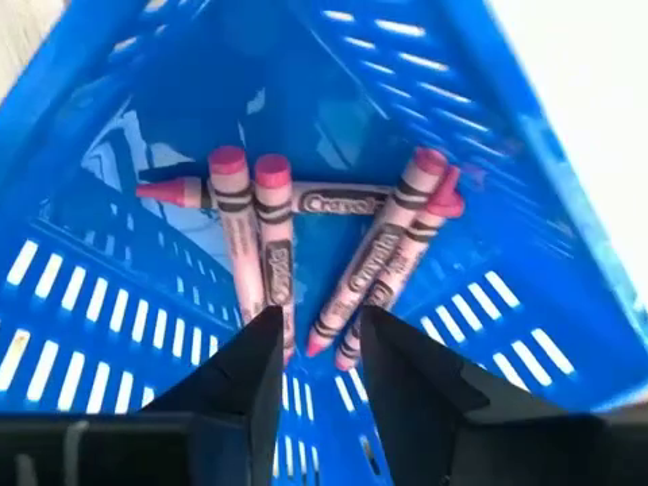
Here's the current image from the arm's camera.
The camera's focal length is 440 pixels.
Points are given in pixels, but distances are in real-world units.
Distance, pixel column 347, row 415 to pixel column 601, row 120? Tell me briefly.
That's roughly 5.1 inches.

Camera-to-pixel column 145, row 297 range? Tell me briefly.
It's 5.0 inches away.

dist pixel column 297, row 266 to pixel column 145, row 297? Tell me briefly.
Just about 1.9 inches.

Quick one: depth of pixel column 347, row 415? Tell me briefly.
6.8 inches from the camera.

